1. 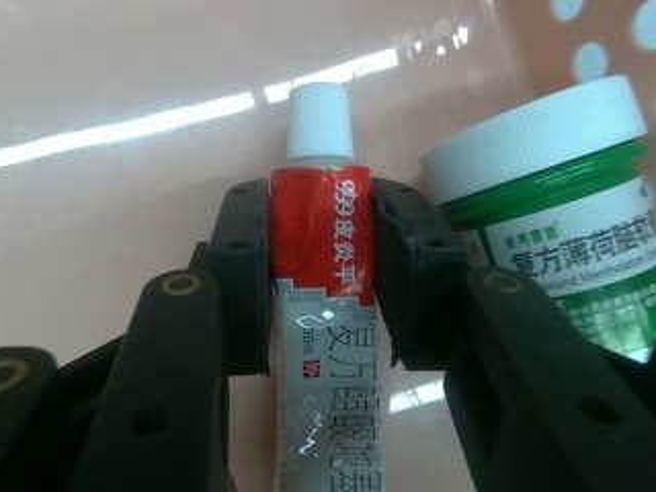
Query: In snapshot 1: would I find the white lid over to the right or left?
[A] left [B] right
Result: [B]
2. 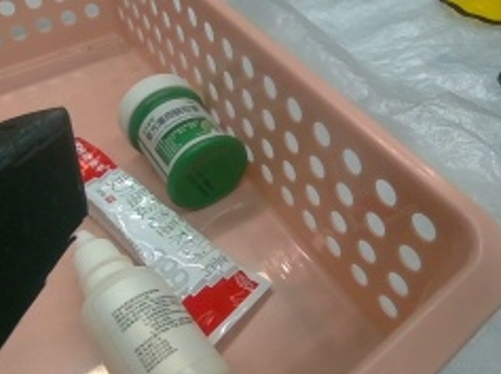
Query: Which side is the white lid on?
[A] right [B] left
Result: [B]
